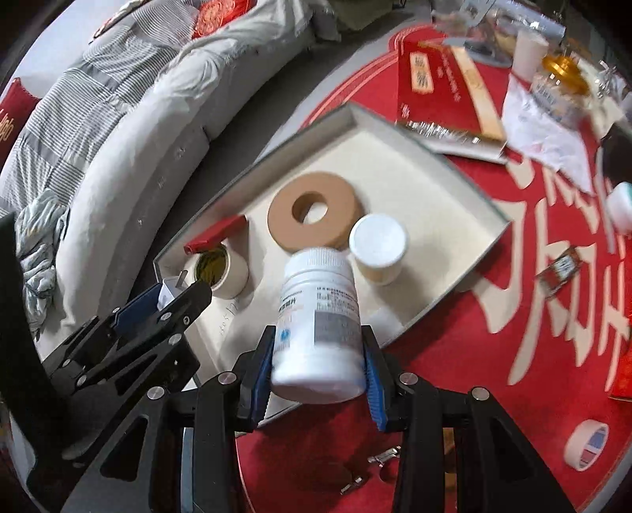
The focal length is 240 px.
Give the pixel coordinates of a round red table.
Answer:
[533,355]

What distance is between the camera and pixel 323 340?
0.089 m

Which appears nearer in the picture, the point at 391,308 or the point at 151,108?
the point at 391,308

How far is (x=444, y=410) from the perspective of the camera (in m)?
0.062

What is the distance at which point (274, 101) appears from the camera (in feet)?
3.192

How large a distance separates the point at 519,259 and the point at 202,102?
92.4cm

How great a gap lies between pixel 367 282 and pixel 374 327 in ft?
0.120

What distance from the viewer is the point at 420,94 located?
8.43 inches

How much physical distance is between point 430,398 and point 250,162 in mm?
988

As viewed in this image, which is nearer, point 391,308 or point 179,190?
point 391,308

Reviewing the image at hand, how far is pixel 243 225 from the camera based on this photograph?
0.783ft

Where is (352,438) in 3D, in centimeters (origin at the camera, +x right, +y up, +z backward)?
(2.7, -13.7, -16.3)

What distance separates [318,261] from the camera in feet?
0.361

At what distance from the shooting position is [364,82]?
275mm

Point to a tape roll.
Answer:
[589, 444]

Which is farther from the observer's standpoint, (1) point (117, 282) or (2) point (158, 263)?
(1) point (117, 282)

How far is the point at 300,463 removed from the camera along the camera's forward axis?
0.165m

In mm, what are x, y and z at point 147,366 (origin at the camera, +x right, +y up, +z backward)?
(-77, -43, -84)

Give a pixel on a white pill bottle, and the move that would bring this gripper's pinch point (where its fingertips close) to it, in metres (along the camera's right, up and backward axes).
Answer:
(318,324), offset (-0.001, 0.016, 0.037)

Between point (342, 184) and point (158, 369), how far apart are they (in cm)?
19.4
